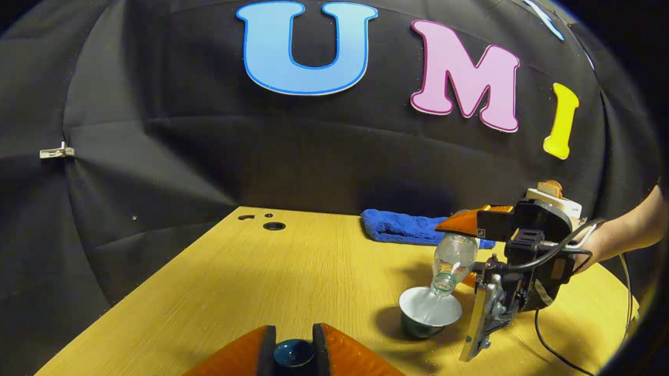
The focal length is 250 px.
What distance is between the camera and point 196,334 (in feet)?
0.652

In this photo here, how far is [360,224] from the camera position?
25.46 inches

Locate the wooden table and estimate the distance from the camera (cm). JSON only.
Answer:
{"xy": [257, 286], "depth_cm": 32.5}

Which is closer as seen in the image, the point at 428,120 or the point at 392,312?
the point at 392,312

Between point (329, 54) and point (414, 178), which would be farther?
point (414, 178)

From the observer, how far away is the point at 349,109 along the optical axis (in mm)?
566

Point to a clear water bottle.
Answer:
(451, 260)

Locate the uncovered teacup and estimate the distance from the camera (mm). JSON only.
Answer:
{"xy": [430, 309], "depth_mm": 251}

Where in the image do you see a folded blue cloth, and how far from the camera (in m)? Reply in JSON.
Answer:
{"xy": [404, 227], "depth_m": 0.596}

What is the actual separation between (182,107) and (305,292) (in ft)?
1.923

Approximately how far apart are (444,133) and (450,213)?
0.266m

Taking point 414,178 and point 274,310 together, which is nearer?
point 274,310

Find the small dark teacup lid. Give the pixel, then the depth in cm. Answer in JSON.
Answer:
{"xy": [294, 354], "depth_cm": 8.8}

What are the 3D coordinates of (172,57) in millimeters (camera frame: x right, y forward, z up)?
(-404, 465, 424)

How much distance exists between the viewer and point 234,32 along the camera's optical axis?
0.462m

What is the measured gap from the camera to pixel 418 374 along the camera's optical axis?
0.575ft

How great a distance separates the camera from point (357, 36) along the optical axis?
0.492m

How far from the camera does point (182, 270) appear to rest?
32.9cm

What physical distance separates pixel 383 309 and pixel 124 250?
0.683 meters

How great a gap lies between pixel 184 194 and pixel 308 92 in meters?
0.460

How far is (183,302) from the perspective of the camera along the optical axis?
25.1 cm

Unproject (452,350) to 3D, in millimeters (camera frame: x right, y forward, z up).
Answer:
(158, 210, -211)
